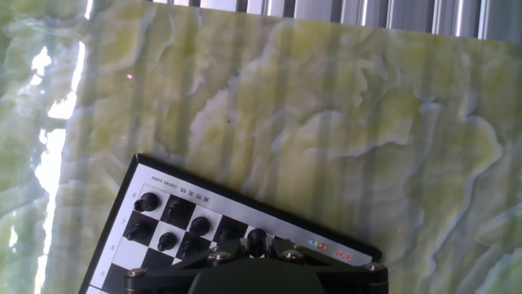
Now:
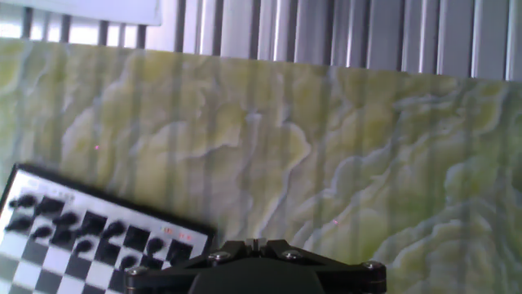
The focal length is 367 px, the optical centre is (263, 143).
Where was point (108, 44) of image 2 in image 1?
[249, 11]
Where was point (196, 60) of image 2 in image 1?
[358, 34]
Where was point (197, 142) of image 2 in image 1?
[355, 137]
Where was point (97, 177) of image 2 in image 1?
[230, 175]
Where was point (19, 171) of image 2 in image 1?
[139, 164]
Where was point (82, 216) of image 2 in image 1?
[217, 221]
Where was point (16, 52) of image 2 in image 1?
[136, 17]
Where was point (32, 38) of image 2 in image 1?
[155, 1]
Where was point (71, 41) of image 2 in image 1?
[203, 5]
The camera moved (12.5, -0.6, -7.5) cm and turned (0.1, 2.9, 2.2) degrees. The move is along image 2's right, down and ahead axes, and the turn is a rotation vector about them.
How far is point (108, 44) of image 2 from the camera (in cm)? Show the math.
In image 1: (249, 11)
Lens distortion: small
Corrected for the turn = (249, 11) rotated by (-0.1, -2.9, -2.2) degrees = (225, 12)
Parallax in x = 225 − 108 = 117 px
Pixels from centre = 225 − 263 = -38 px
Depth = (focal length × move right − pixels from centre × move ahead) / parallax = (367 × 12.5 − (-38) × (-7.5)) / 117 = (4587.5 − 285) / 117 = 4302.5 / 117 = 36.8 cm
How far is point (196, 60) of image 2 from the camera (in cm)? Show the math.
In image 1: (358, 34)
Lens distortion: small
Corrected for the turn = (358, 34) rotated by (-0.1, -2.9, -2.2) degrees = (334, 33)
Parallax in x = 334 − 196 = 138 px
Pixels from centre = 334 − 263 = 71 px
Depth = (focal length × move right − pixels from centre × move ahead) / parallax = (367 × 12.5 − 71 × (-7.5)) / 138 = (4587.5 − (-532.5)) / 138 = 5120 / 138 = 37.1 cm
